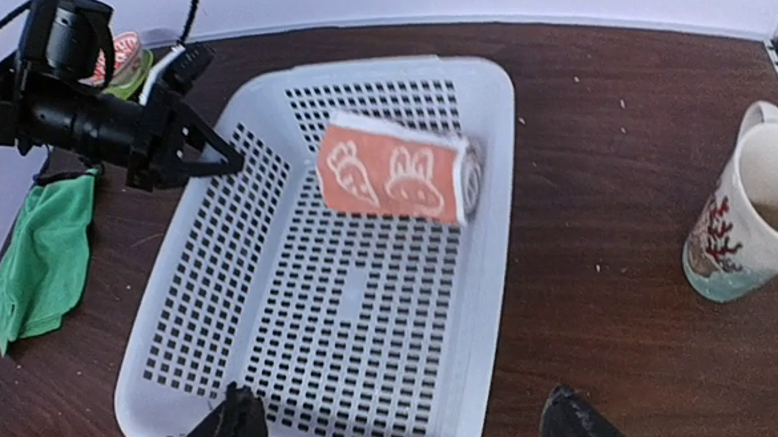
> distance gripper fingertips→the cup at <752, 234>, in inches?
9.9 inches.
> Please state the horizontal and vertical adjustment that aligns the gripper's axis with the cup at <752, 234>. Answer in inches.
Right: 8.6 inches; down: 1.3 inches.
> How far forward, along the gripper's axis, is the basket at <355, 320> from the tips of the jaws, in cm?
22.9 centimetres.
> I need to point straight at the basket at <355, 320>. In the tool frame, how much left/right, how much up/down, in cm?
Left: 3.5 centimetres; down: 18.0 centimetres.
